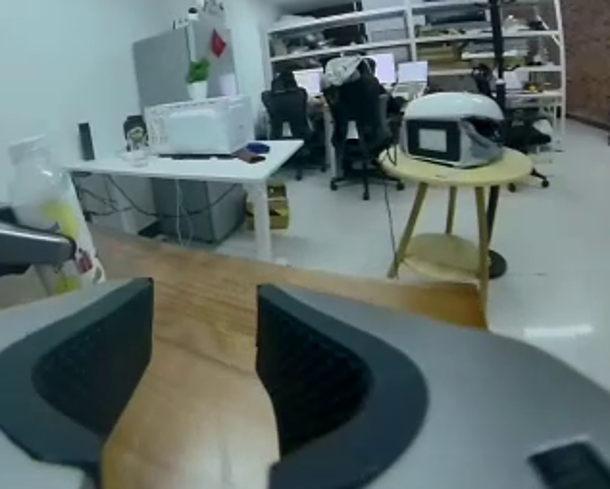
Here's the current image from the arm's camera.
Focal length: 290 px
### What distance separates the point at (70,270) from the camera? In centimetres, please. Leave out the unit.
22

### What's the camera depth reading for the point at (455,224)? In centimetres, please. Leave out the unit.
216

### depth of the point at (331,77)
In centimetres, please. Leave out the unit.
209

### Which is the more faraway one, the point at (129,230) or the point at (320,187)?
point at (320,187)

### If I'm looking through this camera, how far away is the point at (181,231)? In centimetres, please. Leave out the unit.
199

### Kindly provide the distance between the point at (129,230) and the point at (151,376). In centimetres, please. Leave out the unit.
160

### At what distance from the camera does the point at (151,376) appear? In centimetres, please. Leave out the unit.
33

### distance from the point at (331,77) to the point at (455,224)? In centimetres, please. Leave out the unit.
143

